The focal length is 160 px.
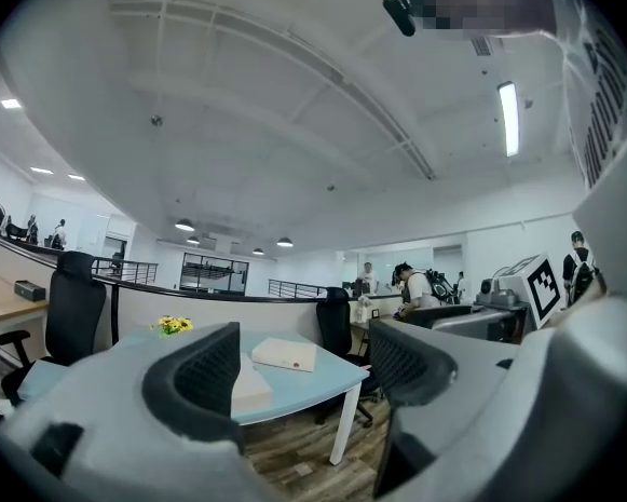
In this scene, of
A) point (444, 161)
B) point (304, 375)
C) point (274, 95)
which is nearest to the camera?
point (304, 375)

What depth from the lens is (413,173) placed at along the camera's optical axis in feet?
10.152

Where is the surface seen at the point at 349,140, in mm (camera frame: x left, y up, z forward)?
(-675, 1994, 2569)

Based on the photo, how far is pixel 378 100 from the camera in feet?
4.889

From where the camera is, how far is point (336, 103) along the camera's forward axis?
185.0cm

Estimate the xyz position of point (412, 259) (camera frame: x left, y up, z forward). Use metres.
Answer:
(-3.153, -0.297, 4.767)

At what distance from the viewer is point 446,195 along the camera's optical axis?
269.8 cm

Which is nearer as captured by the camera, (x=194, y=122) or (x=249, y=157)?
(x=194, y=122)

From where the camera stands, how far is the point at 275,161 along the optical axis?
10.486 ft

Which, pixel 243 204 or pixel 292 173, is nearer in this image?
pixel 292 173

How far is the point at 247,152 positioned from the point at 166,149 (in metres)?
1.925

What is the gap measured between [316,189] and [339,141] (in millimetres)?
1692

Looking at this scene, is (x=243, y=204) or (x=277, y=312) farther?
(x=243, y=204)

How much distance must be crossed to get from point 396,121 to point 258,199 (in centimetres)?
415.7

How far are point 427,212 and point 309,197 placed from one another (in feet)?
10.190

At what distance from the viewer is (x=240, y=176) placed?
11.964 ft

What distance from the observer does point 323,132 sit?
242.0 centimetres

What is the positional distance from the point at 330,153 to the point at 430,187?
2.239 metres

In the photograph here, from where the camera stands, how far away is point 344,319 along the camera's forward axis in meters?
1.572

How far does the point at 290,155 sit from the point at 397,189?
2602 mm

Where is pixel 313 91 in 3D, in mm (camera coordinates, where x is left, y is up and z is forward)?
(-38, 2217, 1675)

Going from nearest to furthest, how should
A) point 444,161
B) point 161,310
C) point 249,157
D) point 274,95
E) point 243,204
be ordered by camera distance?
1. point 161,310
2. point 274,95
3. point 444,161
4. point 249,157
5. point 243,204

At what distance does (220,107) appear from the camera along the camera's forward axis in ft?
5.633
